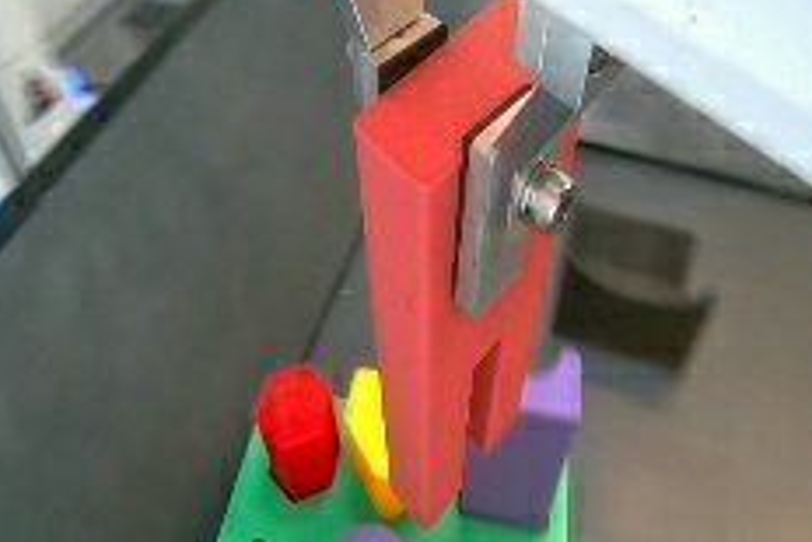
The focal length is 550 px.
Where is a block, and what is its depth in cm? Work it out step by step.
Position in the image: (516, 484)
Endpoints: (498, 520), (542, 373)
Apparent size = √((542 − 498)² + (520 − 373)²) = 153 px
Actual size ≈ 9.7 cm
Distance = focal length × actual size / apparent size = 550 × 9.7 / 153 = 34.9 cm
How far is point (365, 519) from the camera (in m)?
0.37
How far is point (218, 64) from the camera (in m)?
0.48
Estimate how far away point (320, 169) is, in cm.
54.8
